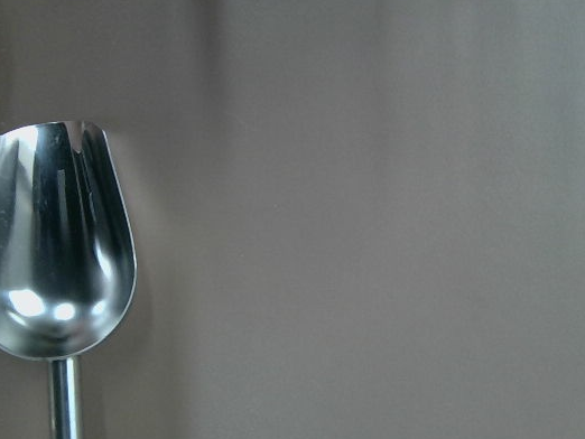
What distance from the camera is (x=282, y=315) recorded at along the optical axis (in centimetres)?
34.7

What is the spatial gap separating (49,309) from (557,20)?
1.238 feet

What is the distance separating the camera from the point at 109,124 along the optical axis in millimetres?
339

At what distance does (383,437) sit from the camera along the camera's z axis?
0.352 metres

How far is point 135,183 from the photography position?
340mm

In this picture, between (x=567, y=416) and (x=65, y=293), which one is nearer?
(x=65, y=293)

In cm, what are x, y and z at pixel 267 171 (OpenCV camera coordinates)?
(-1.7, -3.2, 34.5)

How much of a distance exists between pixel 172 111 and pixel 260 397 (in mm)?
200

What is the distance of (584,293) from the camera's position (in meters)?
0.357

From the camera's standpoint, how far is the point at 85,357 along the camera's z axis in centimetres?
34.1

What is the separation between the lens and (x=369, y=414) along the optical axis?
1.153ft

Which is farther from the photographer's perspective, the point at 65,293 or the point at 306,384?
the point at 306,384

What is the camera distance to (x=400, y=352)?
35.2cm

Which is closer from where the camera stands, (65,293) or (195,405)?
(65,293)

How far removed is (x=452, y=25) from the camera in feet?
1.144

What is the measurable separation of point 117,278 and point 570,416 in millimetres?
318

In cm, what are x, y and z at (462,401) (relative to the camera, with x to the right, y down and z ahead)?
(11.6, 12.5, 35.4)

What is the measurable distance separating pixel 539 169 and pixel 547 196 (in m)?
0.019

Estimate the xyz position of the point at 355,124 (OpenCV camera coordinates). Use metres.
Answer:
(0.042, -0.063, 0.347)

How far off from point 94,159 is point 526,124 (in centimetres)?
28.3

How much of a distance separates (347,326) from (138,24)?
0.243 m
